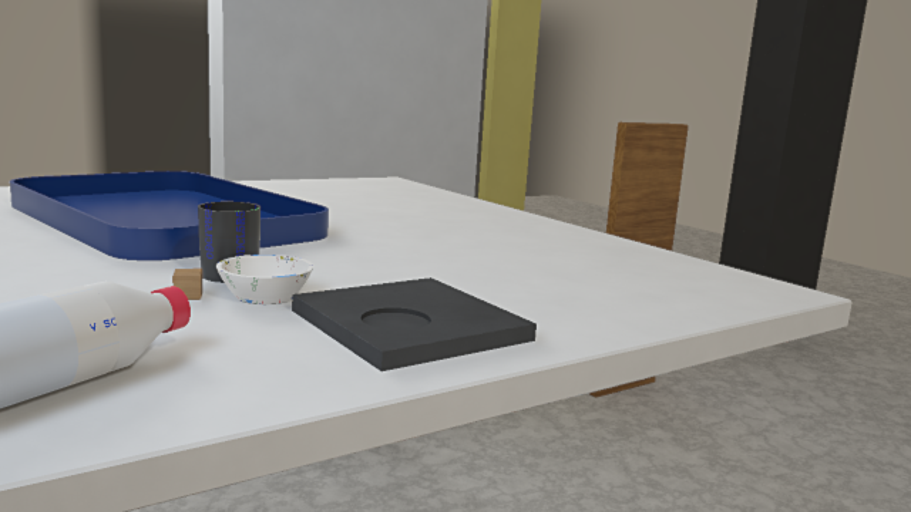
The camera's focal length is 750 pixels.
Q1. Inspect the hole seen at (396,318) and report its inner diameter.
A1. Approximately 2 inches

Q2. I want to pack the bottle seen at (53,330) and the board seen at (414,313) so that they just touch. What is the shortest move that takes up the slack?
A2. Approximately 4 inches

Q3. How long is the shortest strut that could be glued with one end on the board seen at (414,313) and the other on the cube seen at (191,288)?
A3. Approximately 3 inches

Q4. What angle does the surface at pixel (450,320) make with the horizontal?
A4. Approximately 0 deg

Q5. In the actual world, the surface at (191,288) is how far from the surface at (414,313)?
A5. Approximately 8 inches

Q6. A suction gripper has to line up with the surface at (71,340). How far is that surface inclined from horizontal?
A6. Approximately 74 deg

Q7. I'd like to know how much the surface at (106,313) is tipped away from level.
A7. Approximately 53 deg

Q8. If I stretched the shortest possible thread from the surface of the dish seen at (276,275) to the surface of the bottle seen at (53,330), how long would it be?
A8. Approximately 3 inches

